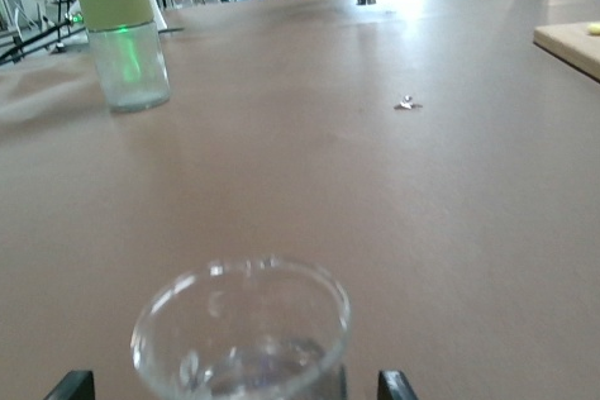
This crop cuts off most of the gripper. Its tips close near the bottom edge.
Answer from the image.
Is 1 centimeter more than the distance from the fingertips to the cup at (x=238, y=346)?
no
